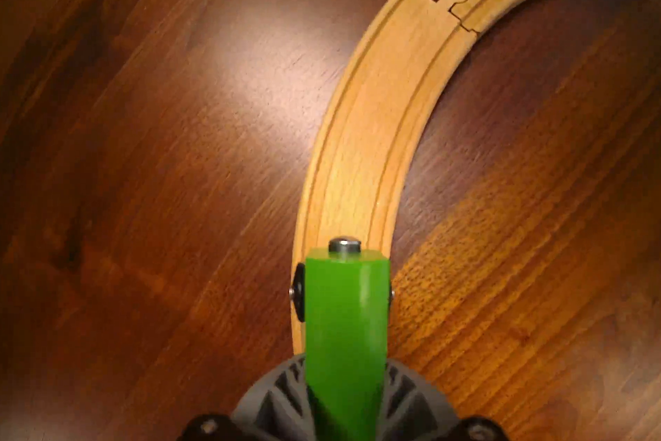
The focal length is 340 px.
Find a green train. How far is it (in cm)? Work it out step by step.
Pixel: (346, 333)
Edge pixels: (304, 373), (384, 373)
Size in pixels = 384 - 304 = 80 px
Real size ≈ 2.5 cm
Depth = focal length * real size / size in pixels = 340 * 2.5 / 80 = 10.6 cm
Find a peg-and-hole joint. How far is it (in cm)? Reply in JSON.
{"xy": [446, 0], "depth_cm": 12.9}
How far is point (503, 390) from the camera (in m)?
0.155
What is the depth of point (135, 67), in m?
0.146
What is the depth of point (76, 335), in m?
0.159
